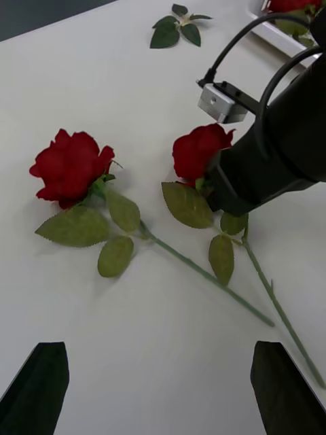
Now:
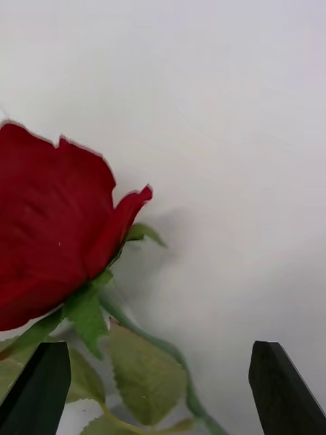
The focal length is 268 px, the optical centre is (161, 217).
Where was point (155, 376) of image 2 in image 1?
[127, 210]
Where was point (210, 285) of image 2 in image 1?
[148, 194]
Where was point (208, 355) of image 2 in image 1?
[153, 221]
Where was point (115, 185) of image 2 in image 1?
[99, 151]
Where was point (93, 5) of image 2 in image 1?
[73, 92]
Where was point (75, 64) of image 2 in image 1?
[70, 116]
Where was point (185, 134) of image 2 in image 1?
[126, 138]
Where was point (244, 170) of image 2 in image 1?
[155, 148]
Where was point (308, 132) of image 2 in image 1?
[183, 130]
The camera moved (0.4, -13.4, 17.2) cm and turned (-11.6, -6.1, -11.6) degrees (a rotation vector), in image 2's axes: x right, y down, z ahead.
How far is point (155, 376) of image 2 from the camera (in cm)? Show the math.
In image 1: (127, 210)
Lens distortion: small
Without the rotation = (127, 210) rotated by (11.6, 6.1, 11.6) degrees = (163, 151)
Parallax in y = 151 - 376 = -225 px
Pixels from centre = 151 - 217 = -66 px
Depth = (focal length * move down - pixels from centre * move ahead) / parallax = (268 * (-13.4) - (-66) * 17.2) / (-225) = (-3591.2 - (-1135.2)) / (-225) = -2456 / (-225) = 10.9 cm
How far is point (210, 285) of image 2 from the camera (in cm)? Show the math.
In image 1: (148, 194)
Lens distortion: small
Without the rotation = (148, 194) rotated by (11.6, 6.1, 11.6) degrees = (187, 139)
Parallax in y = 139 - 285 = -146 px
Pixels from centre = 139 - 217 = -78 px
Depth = (focal length * move down - pixels from centre * move ahead) / parallax = (268 * (-13.4) - (-78) * 17.2) / (-146) = (-3591.2 - (-1341.6)) / (-146) = -2249.6 / (-146) = 15.4 cm
